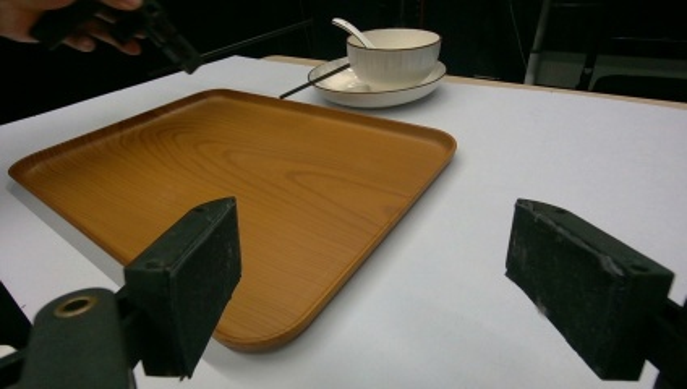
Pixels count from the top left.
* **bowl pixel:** (x=392, y=54)
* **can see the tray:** Yes
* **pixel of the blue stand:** Not in the image
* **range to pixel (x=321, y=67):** 50.7 centimeters
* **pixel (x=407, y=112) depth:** 42.7 centimeters
